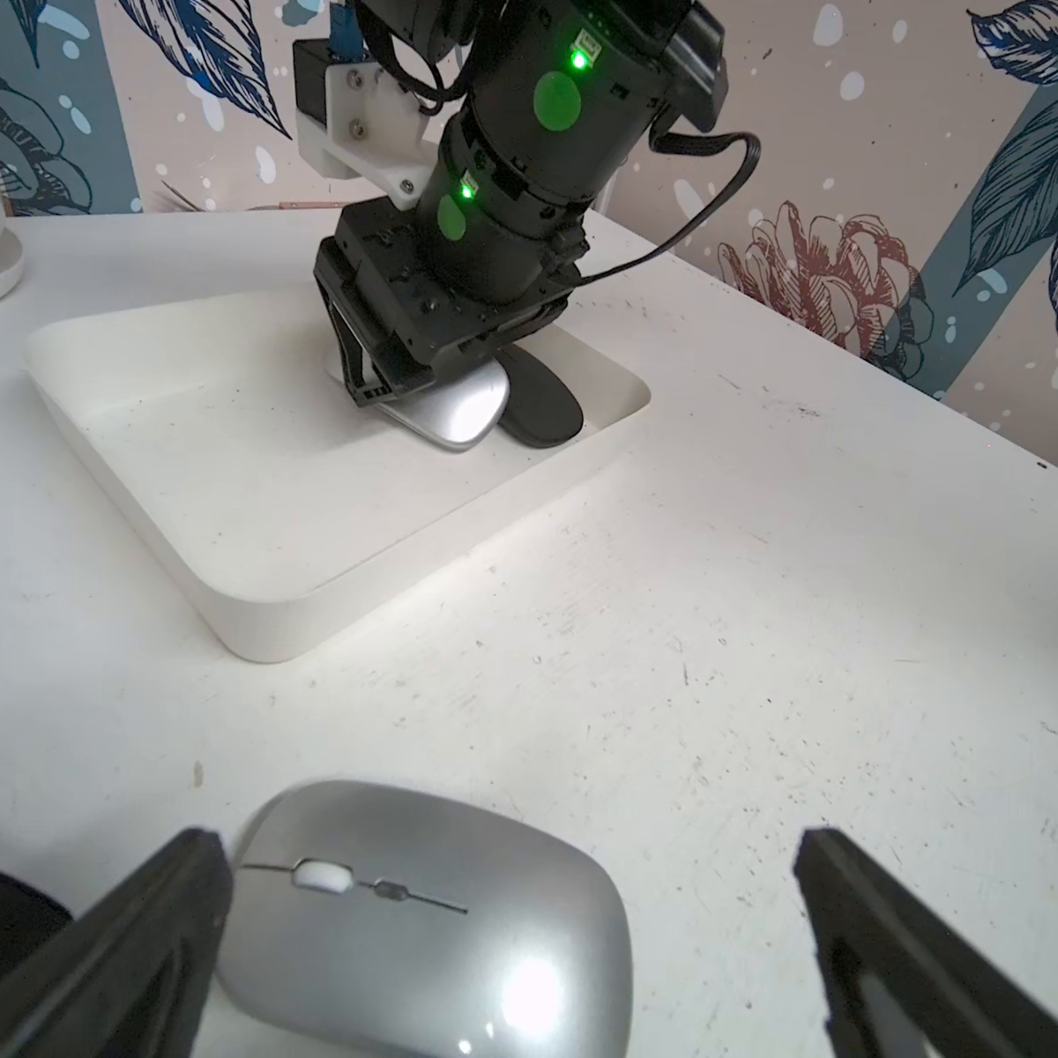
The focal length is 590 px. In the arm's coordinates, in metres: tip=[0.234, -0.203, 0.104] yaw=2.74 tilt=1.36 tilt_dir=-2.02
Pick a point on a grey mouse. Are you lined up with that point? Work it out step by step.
Grey mouse: at (422, 927)
Going straight down, the gripper lands at: (446, 997)
Gap right in the image ≈ -0.008 m
Gap up in the image ≈ 0.013 m
Image right, in the arm's axes = (cos(yaw), sin(yaw)) = (cos(2.74), sin(2.74)) = (-0.920, 0.391)
Image up, in the arm's axes = (-sin(yaw), cos(yaw)) = (-0.391, -0.920)
Move = gap right × image right + gap up × image up = -0.008 × (-0.920, 0.391) + 0.013 × (-0.391, -0.920) = (0.002, -0.015) m
Goal = tip + move = (0.234, -0.203) + (0.002, -0.015) = (0.236, -0.218) m
Distance to move = √(0.002² + (-0.015)²) = 0.015 m
Lined up (within 0.02 m)? 0.015 < 0.02, so yes
